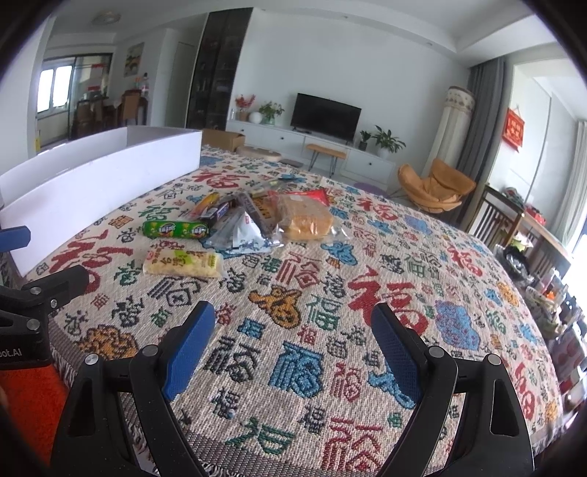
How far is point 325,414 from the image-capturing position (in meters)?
0.140

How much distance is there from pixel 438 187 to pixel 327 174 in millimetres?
1315

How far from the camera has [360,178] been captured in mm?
2647

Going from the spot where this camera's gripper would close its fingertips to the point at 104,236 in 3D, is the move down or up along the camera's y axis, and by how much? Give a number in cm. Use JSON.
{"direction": "up", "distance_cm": 4.6}

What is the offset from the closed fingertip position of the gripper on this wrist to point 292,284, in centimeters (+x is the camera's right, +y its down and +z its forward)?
(0.1, 1.1, 13.0)

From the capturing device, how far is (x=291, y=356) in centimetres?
18.1

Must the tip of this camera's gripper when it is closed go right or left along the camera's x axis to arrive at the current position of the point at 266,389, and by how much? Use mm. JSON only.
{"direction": "left", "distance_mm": 20}

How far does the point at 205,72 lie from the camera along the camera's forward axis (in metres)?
2.487

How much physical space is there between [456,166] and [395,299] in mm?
2722

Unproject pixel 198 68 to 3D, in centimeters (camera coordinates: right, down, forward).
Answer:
(-139.7, -265.3, 246.1)

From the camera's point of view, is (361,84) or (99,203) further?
(361,84)

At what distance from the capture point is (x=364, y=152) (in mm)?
2524

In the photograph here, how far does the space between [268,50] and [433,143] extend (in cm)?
250.2

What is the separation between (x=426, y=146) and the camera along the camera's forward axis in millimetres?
2341

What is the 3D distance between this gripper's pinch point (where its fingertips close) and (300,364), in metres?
0.083

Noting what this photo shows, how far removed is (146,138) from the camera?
0.488 m

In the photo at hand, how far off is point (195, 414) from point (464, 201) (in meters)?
2.693

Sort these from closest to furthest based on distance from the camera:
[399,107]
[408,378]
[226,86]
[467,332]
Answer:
1. [408,378]
2. [467,332]
3. [399,107]
4. [226,86]

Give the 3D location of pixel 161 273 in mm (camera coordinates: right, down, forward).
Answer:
(-142, 33, 219)

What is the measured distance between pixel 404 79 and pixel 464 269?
9.444 feet

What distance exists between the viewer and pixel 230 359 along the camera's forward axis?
0.543 ft

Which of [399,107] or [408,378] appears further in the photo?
[399,107]

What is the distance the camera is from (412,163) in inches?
98.25

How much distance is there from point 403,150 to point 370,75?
1.068m

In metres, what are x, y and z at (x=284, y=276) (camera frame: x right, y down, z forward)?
(-0.007, 0.040, 0.267)

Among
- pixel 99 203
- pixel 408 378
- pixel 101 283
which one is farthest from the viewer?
pixel 99 203

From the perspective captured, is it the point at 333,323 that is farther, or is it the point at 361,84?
the point at 361,84
